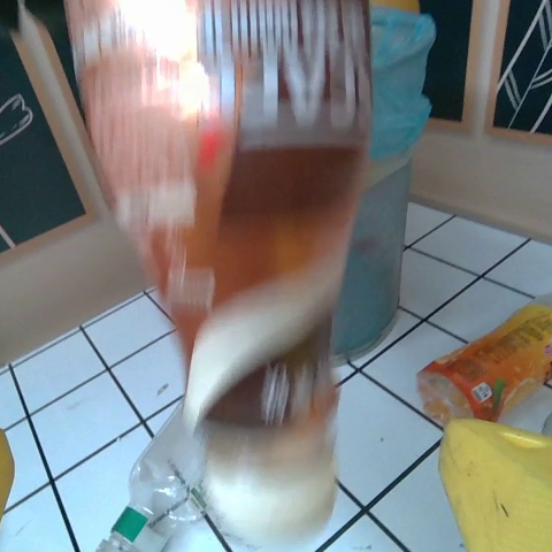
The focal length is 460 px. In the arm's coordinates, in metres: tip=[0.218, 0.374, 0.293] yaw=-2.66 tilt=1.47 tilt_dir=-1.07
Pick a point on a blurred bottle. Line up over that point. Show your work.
Blurred bottle: at (247, 289)
Where the gripper would land: (225, 456)
Offset right in the picture: about 0.011 m
Offset up in the picture: about 0.008 m
Picture right, in the arm's axes = (cos(yaw), sin(yaw)) = (cos(-2.66), sin(-2.66)) = (-0.886, -0.463)
Picture up, in the arm's axes = (-sin(yaw), cos(yaw)) = (0.463, -0.886)
Move = offset right * picture right + offset up * picture up = 0.011 * (-0.886, -0.463) + 0.008 * (0.463, -0.886) = (-0.006, -0.012) m
New position = tip + move = (0.218, 0.374) + (-0.006, -0.012) = (0.212, 0.362) m
Length of the move = sqrt((-0.006)^2 + (-0.012)^2) = 0.013 m
Lined up to begin with (within 0.02 m)? 0.013 < 0.02, so yes
